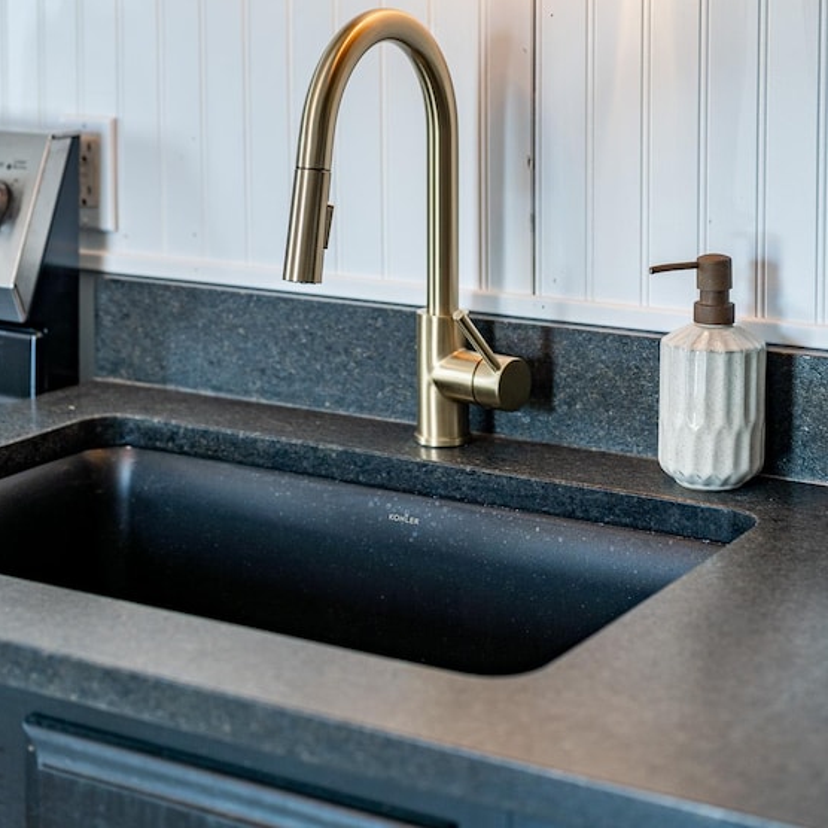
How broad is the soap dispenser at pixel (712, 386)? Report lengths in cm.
8.5 centimetres
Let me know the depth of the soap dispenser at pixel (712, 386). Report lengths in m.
2.148 metres
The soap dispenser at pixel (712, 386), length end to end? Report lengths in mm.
198 millimetres
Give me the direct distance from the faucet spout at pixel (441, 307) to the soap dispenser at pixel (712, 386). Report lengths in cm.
26.8 centimetres
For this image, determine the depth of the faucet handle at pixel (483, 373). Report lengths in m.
2.266 metres
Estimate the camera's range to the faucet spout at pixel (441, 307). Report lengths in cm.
228.8 centimetres
